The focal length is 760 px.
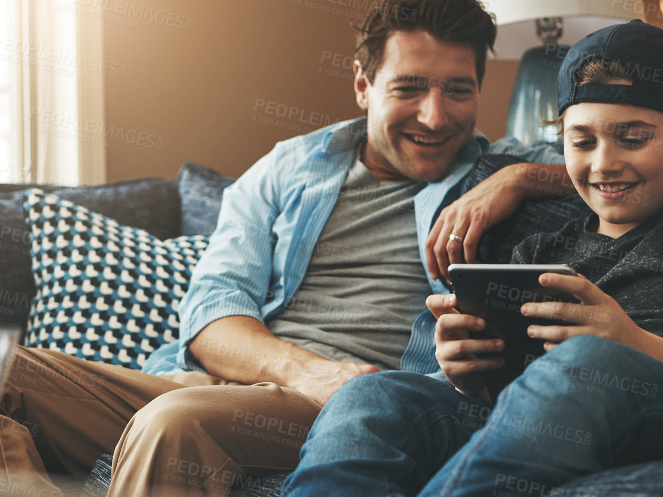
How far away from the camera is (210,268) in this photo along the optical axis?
1.42m

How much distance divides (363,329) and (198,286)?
0.33 m

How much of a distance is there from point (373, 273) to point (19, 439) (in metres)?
0.65

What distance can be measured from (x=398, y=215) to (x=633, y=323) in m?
0.62

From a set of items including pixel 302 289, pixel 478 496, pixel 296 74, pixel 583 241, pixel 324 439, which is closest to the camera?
pixel 478 496

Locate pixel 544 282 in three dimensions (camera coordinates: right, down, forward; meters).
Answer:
(0.23, 0.04, 0.85)

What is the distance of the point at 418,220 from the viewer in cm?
140

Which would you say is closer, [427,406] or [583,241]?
[427,406]

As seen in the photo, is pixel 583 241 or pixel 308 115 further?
pixel 308 115

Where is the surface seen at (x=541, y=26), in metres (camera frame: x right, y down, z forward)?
(0.59, -0.62, 2.15)

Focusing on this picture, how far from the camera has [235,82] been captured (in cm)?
258

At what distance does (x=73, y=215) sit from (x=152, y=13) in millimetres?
1039

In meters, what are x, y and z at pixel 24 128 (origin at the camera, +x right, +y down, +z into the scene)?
(-0.90, -0.35, 2.18)

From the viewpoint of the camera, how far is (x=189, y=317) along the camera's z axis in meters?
1.38

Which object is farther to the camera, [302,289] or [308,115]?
[308,115]

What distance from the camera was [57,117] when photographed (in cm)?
222

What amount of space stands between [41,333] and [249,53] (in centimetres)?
144

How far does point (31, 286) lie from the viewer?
5.26ft

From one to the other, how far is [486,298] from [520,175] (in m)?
0.44

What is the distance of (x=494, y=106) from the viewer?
3305mm

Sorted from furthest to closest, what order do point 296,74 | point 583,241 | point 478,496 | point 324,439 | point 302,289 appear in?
point 296,74 → point 302,289 → point 583,241 → point 324,439 → point 478,496

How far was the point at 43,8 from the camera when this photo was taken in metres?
2.21

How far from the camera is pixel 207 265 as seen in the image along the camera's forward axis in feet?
4.72
